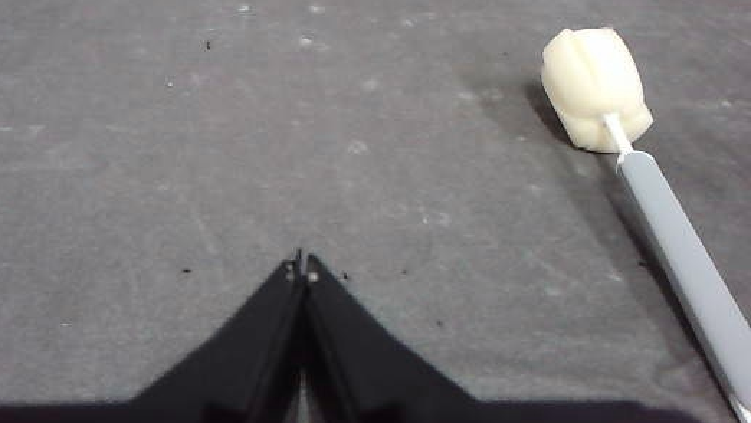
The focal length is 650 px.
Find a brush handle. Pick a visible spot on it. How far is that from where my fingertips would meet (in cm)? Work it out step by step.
Where the fingertips would meet: at (301, 276), depth: about 13.3 cm
Brush handle: at (717, 320), depth: about 26.9 cm
Forward = object depth - fingertip depth = 26.9 - 13.3 = 13.6 cm
Right of the fingertips: about 17.0 cm
Down from the fingertips: about 4.5 cm
Straight-line distance = sqrt(forward^2 + right^2 + down^2) = sqrt(13.6^2 + 17.0^2 + 4.5^2) = 22.2 cm
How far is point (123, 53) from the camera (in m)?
0.475
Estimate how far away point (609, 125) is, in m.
0.379
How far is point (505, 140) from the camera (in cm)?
40.6
